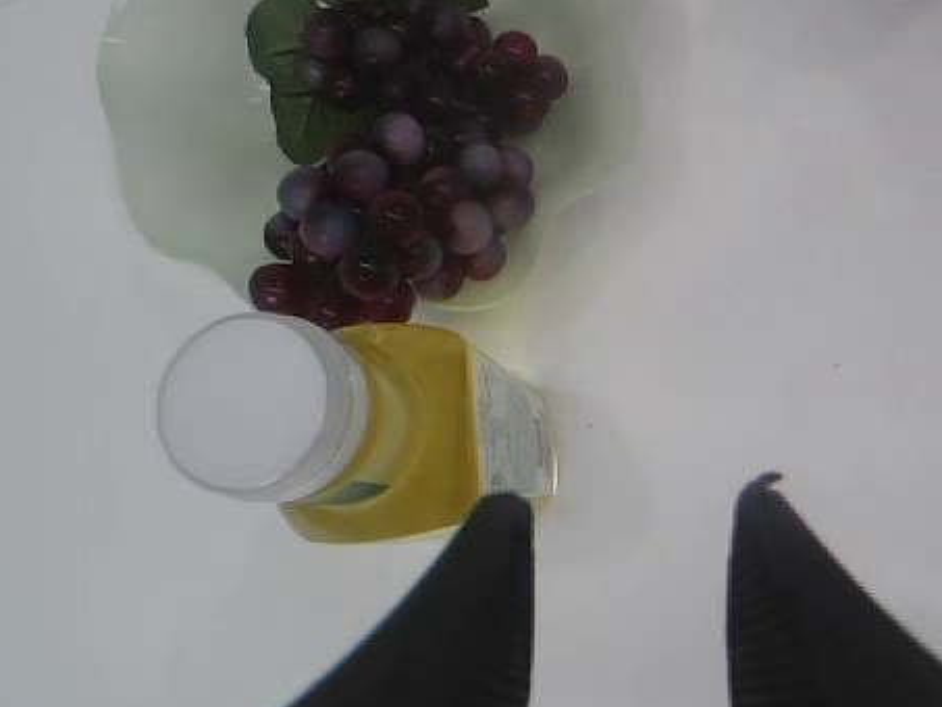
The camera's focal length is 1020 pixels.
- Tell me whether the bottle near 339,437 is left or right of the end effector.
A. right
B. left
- B.
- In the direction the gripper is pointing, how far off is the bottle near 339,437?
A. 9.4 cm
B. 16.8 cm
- A.
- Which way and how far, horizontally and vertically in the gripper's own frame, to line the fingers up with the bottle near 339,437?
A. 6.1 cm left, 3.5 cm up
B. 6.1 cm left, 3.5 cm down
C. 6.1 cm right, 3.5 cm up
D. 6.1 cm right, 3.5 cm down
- B.
